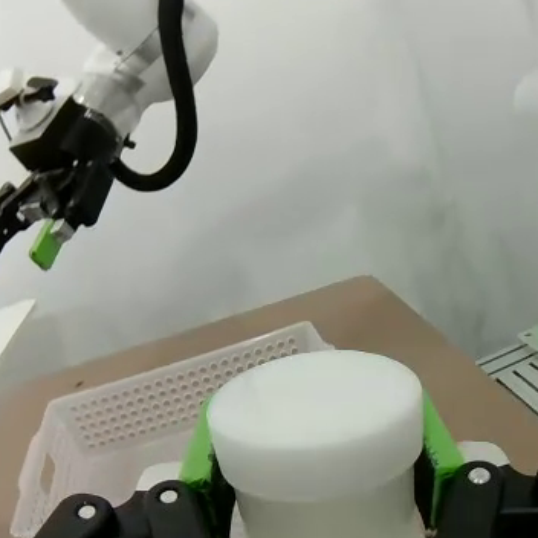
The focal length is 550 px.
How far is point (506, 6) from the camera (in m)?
1.289
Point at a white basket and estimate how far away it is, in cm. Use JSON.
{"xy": [97, 439], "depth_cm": 53.6}
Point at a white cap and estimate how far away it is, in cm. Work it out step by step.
Location: (311, 427)
Edge pixels: (212, 441), (421, 411)
Size in pixels = √((421 − 212)² + (441 − 411)²) = 211 px
True size ≈ 4.6 cm
Depth = focal length × true size / size in pixels = 550 × 4.6 / 211 = 12.0 cm
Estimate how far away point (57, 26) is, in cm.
109.1
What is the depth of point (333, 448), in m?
0.106
